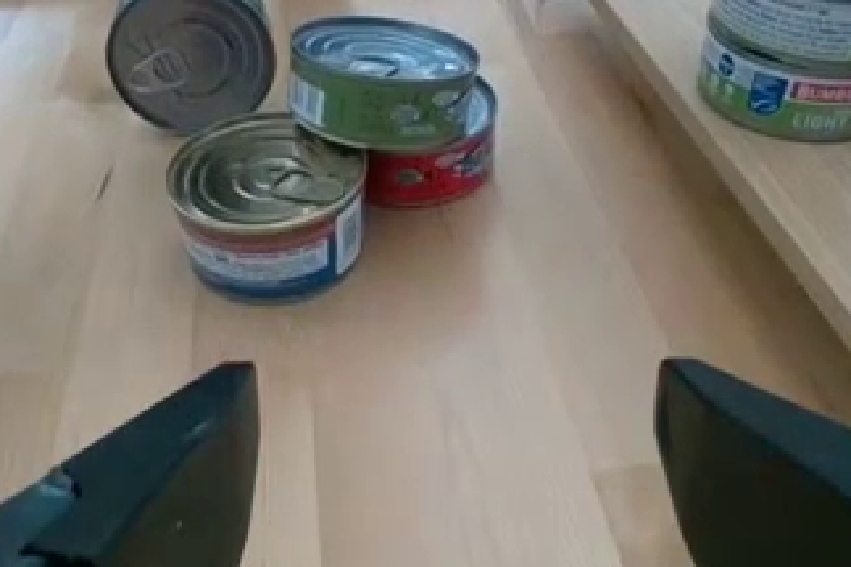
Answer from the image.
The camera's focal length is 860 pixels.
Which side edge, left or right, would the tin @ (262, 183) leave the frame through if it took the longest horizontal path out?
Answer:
Right
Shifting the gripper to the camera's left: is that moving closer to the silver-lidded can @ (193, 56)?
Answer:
Yes
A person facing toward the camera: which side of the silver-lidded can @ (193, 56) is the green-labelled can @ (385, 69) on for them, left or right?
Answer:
Left
